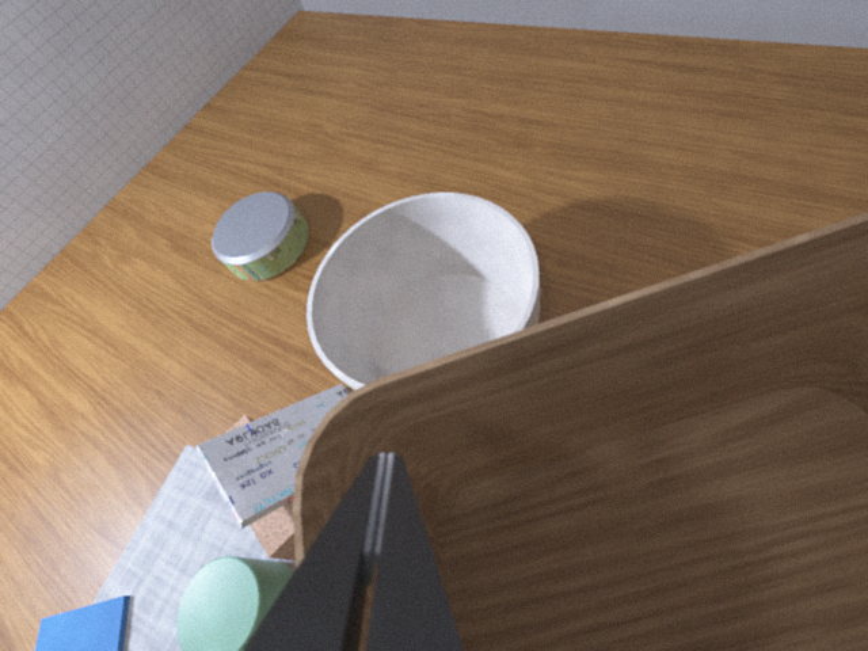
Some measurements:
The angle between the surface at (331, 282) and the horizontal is 88°.
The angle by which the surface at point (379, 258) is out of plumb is 7°.
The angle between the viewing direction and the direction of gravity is 33°.
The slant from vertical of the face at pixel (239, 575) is 90°.
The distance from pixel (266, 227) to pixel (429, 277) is 159 mm.
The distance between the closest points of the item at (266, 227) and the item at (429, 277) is 103 mm.
